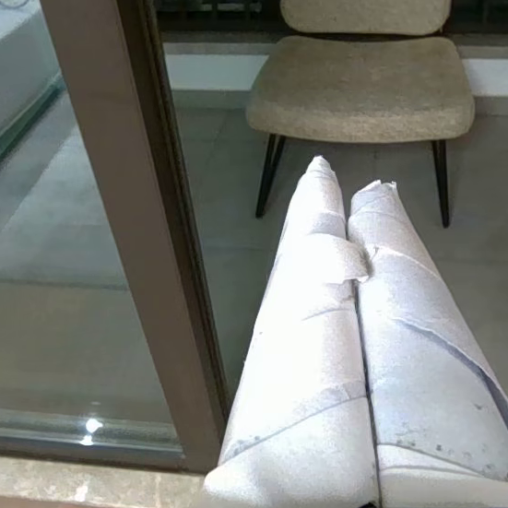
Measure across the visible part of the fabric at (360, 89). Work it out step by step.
Actual size ≈ 62.9 cm
Opposite edges: (253, 88), (470, 91)
Apparent size = √((470 - 253)² + (91 - 88)²) = 217 px
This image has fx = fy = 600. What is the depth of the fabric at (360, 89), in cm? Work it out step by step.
Distance = focal length · actual size / apparent size = 600 · 62.9 / 217 = 173.9 cm
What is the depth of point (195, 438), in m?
1.178
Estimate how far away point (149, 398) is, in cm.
111.9
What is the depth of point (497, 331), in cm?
159.7
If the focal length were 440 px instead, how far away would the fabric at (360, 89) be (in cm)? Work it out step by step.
Distance = focal length · actual size / apparent size = 440 · 62.9 / 217 = 127.5 cm
